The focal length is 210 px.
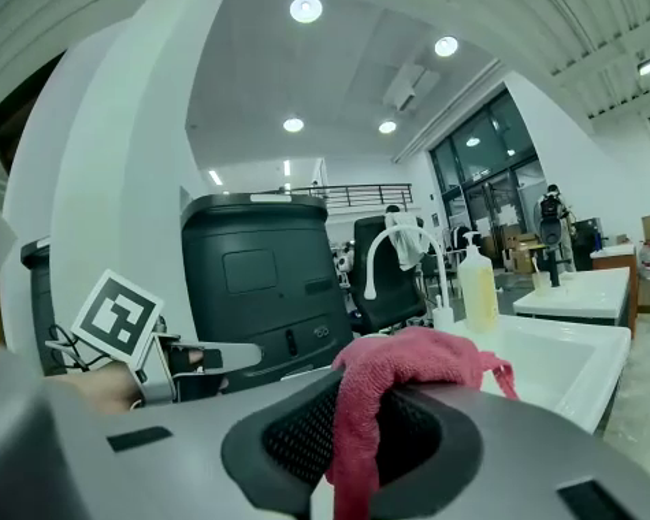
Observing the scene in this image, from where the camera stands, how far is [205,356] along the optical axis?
0.190 m

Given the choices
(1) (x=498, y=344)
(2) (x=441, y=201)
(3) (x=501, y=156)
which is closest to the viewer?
(1) (x=498, y=344)

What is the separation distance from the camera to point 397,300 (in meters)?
1.141

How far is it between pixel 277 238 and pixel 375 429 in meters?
0.662

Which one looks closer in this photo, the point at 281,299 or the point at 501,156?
the point at 281,299

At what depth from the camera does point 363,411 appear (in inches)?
2.99

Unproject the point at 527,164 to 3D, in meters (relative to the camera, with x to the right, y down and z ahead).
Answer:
(4.682, -2.344, 3.260)

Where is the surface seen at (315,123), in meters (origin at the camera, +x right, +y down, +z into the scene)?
(-0.365, -3.907, 5.384)

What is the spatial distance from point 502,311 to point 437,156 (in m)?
6.053

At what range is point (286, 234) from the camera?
716mm

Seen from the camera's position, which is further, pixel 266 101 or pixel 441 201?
pixel 441 201

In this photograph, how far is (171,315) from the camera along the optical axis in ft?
1.375

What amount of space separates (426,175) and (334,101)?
3694mm

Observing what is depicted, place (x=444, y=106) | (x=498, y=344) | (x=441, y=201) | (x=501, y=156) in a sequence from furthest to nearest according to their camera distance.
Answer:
(x=441, y=201) → (x=444, y=106) → (x=501, y=156) → (x=498, y=344)

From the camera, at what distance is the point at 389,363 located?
7.9cm

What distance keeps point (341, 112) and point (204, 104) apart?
3513 millimetres

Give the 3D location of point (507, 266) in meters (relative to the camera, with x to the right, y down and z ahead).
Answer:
(4.263, 0.122, 3.764)

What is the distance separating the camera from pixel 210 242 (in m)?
0.605

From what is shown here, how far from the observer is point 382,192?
6362 millimetres

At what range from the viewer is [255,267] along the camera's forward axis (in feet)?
2.118

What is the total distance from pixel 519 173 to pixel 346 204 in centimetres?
477.7

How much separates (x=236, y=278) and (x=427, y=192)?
7.007 metres
